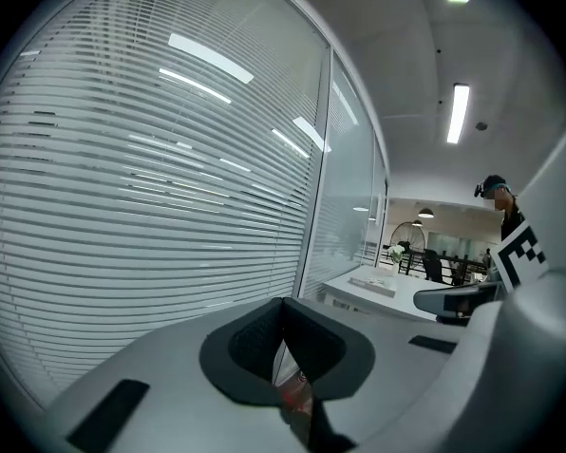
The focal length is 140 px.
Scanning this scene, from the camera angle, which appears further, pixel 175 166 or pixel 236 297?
pixel 236 297

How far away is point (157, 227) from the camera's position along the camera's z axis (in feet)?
0.650

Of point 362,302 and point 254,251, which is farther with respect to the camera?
point 362,302

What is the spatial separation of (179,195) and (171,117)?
145 millimetres

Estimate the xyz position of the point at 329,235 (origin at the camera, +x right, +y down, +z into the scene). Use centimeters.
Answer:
(21.4, 4.0, 64.8)

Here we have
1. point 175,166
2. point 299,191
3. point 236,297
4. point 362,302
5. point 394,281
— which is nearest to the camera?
point 175,166

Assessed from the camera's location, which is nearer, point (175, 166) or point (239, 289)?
point (175, 166)

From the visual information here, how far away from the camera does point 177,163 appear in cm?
20.7

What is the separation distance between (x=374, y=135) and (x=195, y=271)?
1.867 metres

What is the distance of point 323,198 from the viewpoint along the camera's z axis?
1.868 ft

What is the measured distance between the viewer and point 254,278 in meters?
0.368

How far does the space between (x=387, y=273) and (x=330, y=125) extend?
1201 mm

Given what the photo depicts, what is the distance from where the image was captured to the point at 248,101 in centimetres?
27.7

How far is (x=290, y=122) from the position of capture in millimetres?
384

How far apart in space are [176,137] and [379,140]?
2060 millimetres

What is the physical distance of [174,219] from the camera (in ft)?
0.717

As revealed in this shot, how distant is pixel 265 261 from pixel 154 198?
297 millimetres

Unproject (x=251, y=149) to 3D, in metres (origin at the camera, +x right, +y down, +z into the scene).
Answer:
(-0.075, -0.181, 0.310)

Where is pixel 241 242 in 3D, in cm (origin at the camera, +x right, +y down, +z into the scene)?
(-9.7, 3.8, 32.7)

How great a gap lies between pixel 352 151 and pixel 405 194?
2.495 metres

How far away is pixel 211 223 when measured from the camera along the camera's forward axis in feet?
0.885

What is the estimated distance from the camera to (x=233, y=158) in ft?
0.926

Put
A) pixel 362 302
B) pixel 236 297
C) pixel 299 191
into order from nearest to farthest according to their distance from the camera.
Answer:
pixel 236 297 < pixel 299 191 < pixel 362 302
